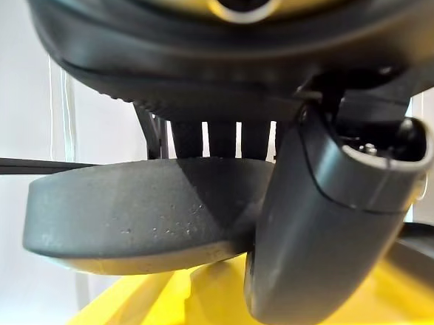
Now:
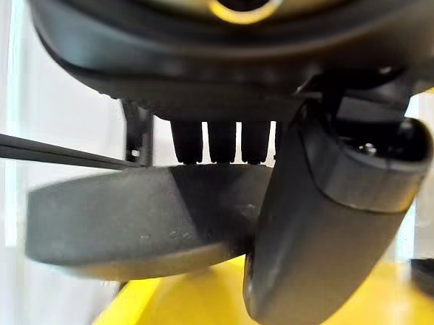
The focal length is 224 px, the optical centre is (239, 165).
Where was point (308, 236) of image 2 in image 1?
on the gripper
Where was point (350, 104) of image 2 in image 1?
on the gripper
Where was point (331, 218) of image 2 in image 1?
on the gripper
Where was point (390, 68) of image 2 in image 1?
on the gripper
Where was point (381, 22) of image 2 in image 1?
on the gripper
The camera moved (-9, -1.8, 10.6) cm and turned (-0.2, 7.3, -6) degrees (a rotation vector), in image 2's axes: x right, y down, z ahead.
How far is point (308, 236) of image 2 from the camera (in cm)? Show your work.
In image 1: it moves with the camera, so can't triangulate
Estimated depth ≈ 6.8 cm
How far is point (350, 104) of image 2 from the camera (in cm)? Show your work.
In image 1: it moves with the camera, so can't triangulate
Estimated depth ≈ 5.7 cm
